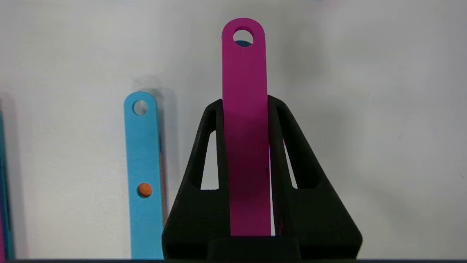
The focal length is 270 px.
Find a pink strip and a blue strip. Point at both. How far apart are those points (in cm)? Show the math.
Pink strip: pixel (244, 71), depth ~ 12.1 cm
Blue strip: pixel (142, 137), depth ~ 16.0 cm
Gap in the image plane ~ 6.7 cm
Depth gap = 16.0 - 12.1 = 3.9 cm
Straight-line distance = sqrt(gap in the image plane**2 + depth gap**2) = sqrt(6.7**2 + 3.9**2) = 7.8 cm
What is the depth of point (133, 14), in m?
0.174
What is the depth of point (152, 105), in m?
0.160
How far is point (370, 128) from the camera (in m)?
0.167
